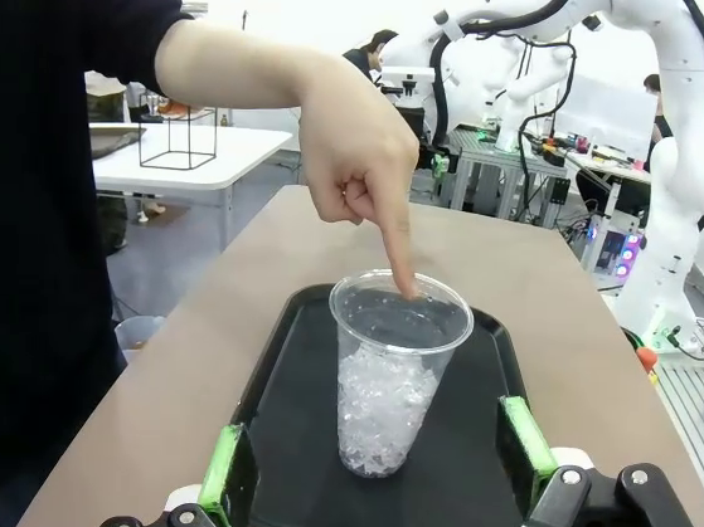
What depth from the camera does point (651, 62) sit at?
10.934 feet

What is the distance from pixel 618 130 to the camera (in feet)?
6.92

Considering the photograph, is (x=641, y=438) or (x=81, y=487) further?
(x=641, y=438)

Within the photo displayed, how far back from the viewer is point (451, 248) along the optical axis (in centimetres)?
74.9

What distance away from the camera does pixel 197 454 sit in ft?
1.10

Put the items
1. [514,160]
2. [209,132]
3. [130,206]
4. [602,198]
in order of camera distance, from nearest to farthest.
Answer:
[209,132] → [514,160] → [602,198] → [130,206]

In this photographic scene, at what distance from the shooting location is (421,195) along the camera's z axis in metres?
3.02

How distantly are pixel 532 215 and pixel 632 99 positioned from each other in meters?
0.92

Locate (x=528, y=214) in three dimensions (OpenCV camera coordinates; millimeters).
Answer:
(1035, -302, 2534)

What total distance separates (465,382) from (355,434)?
18.5cm

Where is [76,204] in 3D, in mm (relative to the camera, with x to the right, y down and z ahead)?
(-293, -68, 420)

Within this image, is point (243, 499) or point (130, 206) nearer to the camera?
point (243, 499)

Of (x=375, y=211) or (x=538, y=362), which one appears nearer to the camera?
(x=375, y=211)

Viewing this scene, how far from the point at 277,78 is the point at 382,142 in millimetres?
103

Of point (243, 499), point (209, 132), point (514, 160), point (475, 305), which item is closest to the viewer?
point (243, 499)

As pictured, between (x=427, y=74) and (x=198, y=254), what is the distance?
2.16 m

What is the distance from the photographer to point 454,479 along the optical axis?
341 millimetres

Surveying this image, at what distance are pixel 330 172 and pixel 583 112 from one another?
2.48m

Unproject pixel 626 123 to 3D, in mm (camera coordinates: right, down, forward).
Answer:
(1457, -781, 2056)

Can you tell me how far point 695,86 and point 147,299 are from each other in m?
2.21

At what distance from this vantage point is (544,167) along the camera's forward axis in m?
2.25

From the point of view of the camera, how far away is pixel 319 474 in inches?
13.11

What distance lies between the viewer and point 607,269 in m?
2.61
